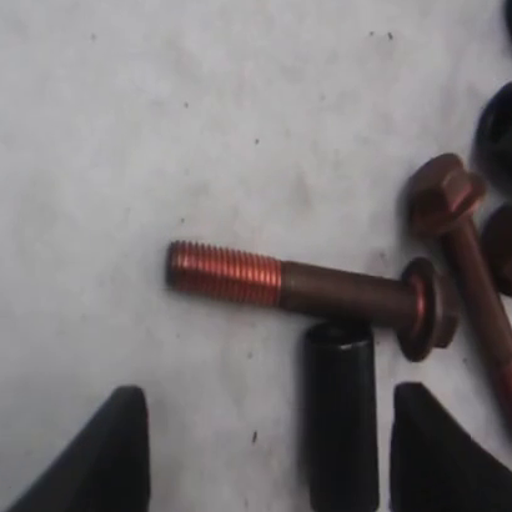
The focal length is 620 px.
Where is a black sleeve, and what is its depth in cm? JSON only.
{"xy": [342, 420], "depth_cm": 12.8}
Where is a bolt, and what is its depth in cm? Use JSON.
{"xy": [309, 296], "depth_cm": 12.9}
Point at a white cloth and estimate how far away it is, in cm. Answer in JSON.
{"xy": [23, 156], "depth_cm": 11.4}
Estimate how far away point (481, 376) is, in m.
0.154
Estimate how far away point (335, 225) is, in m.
0.138
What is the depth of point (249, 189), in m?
0.131
